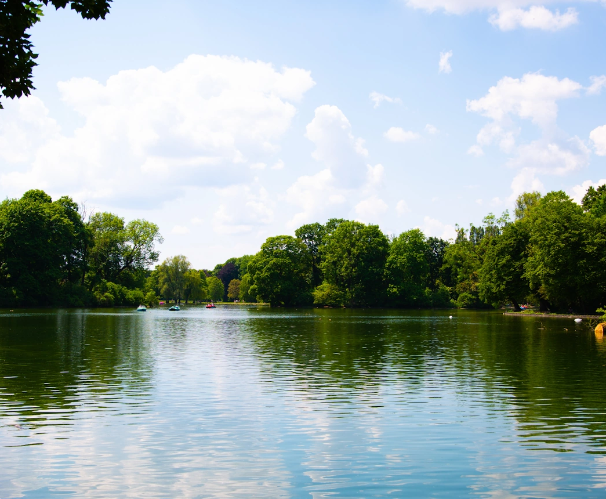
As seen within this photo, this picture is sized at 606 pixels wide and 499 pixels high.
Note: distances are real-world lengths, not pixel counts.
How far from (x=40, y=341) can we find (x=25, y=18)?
104 feet

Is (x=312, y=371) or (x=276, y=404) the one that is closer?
(x=276, y=404)

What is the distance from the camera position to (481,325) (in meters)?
64.9

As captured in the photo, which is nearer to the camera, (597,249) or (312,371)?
(312,371)

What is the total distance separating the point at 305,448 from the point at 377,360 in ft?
58.0

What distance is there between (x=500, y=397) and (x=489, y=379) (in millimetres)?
4280

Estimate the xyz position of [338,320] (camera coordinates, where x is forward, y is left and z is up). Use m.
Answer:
(75.93, -4.47, -8.87)

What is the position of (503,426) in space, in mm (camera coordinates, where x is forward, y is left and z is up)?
(15096, -4945, -4370)

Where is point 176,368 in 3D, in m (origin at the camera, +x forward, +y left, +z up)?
(26.69, 5.57, -5.23)

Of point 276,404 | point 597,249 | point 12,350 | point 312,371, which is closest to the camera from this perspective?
point 276,404

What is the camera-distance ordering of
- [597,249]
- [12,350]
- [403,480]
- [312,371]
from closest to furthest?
[403,480] < [312,371] < [12,350] < [597,249]

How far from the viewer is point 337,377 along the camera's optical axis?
2385 centimetres

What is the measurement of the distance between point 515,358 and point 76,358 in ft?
71.4

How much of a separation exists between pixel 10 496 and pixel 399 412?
10.3 metres

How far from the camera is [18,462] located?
1131cm

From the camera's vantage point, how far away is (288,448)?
12.7m

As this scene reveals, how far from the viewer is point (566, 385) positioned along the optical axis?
21616mm

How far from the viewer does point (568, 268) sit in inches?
3016

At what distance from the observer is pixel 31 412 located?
16.1 meters

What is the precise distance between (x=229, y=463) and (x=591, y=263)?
72351 mm

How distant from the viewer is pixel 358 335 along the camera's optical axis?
4856cm

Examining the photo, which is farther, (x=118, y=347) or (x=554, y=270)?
(x=554, y=270)

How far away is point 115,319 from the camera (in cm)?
7176
